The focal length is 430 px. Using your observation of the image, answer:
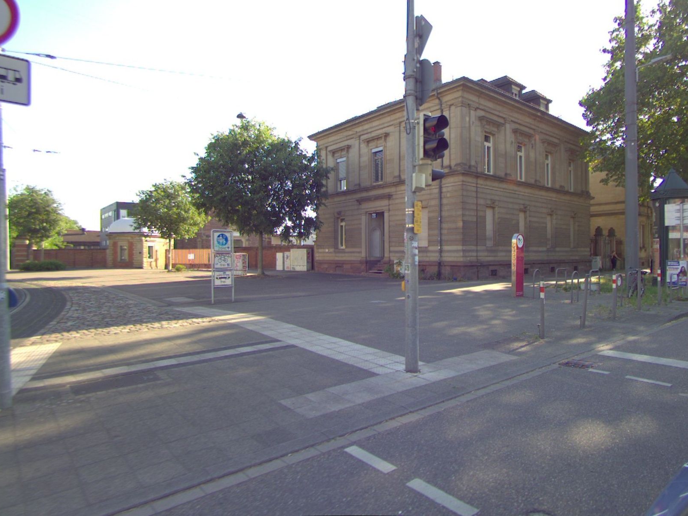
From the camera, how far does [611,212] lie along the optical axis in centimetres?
3669

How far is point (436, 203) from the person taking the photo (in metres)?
22.6

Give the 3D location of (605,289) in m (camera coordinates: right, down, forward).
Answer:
(9.85, 1.13, 15.87)

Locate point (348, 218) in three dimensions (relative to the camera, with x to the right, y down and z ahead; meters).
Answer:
(0.29, -2.56, 28.41)

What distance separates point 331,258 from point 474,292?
16.1 metres

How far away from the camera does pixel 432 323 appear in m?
8.83

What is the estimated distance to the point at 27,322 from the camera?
9642mm

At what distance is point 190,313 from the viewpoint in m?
10.5

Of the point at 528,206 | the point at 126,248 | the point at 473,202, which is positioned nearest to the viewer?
the point at 473,202

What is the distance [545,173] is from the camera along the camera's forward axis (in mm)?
26822

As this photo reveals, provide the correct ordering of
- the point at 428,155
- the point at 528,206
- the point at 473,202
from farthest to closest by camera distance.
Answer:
1. the point at 528,206
2. the point at 473,202
3. the point at 428,155

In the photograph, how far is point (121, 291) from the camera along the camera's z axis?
18.7 metres

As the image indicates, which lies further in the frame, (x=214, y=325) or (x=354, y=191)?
(x=354, y=191)

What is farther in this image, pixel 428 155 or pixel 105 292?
pixel 105 292

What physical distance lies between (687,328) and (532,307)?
339cm

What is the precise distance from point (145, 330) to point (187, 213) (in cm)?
2655

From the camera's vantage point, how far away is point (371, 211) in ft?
89.2

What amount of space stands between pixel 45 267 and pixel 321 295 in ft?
116

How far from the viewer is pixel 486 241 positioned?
2245 centimetres

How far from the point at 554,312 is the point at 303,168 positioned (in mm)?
17831

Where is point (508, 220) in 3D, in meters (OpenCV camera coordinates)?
(9.30, -2.04, 23.83)

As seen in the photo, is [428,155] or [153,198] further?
[153,198]

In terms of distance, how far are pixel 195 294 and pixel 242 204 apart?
8.05 meters
